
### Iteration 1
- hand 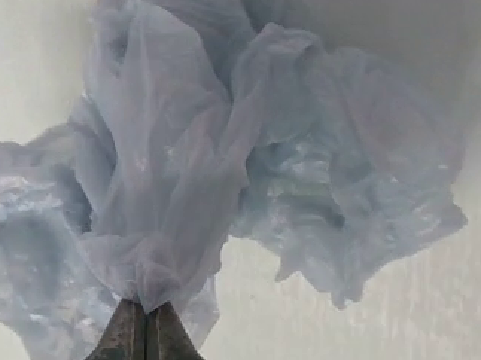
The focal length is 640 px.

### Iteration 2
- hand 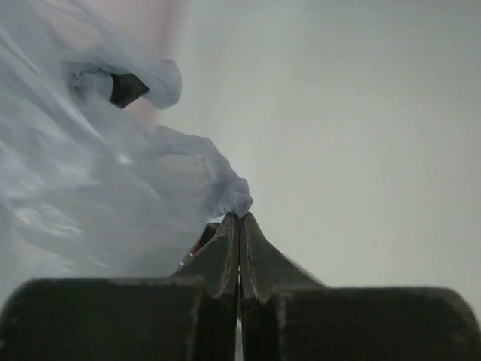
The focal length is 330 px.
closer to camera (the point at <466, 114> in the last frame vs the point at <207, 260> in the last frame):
the point at <207, 260> in the last frame
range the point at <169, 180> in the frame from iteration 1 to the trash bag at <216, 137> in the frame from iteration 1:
1.7 cm
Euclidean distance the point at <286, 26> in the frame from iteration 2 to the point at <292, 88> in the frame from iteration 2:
11.0 cm
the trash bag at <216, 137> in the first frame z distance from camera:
15.8 cm
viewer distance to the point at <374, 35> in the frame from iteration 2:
42.1 cm
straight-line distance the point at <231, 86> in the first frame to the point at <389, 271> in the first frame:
11.8 cm
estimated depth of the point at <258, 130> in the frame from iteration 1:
16.7 cm
